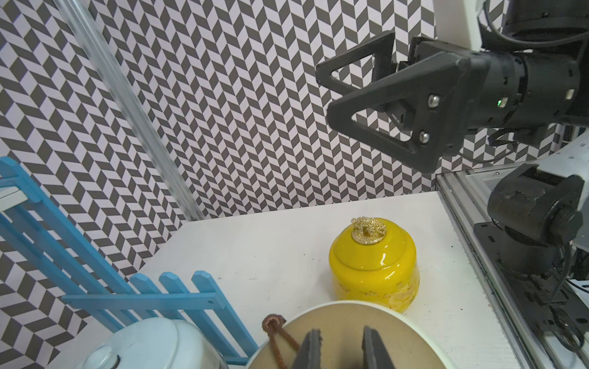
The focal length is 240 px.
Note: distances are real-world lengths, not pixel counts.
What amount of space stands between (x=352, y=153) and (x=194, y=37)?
42.7 cm

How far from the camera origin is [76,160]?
1.761 ft

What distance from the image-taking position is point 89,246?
25.8 centimetres

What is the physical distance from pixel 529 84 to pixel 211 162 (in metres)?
0.69

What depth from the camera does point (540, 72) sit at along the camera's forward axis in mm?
158

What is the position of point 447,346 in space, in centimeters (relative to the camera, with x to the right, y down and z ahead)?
(18.9, 18.8, 25.8)

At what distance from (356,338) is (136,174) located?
0.68m

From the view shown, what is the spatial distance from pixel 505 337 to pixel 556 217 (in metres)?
0.15

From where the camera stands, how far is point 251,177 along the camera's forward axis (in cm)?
71.6

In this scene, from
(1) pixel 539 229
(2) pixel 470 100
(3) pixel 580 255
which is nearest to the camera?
(2) pixel 470 100

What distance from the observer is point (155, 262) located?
59.8cm

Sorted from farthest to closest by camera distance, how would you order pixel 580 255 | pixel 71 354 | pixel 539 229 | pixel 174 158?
pixel 174 158, pixel 71 354, pixel 580 255, pixel 539 229

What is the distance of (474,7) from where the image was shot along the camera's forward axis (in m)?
0.14

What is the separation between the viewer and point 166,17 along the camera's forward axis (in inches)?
22.24

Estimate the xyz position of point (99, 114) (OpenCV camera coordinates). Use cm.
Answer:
(-40.6, -13.4, 59.1)

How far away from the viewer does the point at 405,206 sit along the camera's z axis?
0.51m

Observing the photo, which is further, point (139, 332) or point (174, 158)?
point (174, 158)

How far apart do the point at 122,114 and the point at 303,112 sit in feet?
1.39

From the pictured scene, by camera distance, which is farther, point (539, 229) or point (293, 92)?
point (293, 92)

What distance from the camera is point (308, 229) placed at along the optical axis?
0.54 m

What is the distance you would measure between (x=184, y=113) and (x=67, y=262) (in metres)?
0.45

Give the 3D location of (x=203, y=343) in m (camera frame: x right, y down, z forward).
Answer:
(-0.089, 0.149, 0.244)

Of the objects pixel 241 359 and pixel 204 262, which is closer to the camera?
pixel 241 359
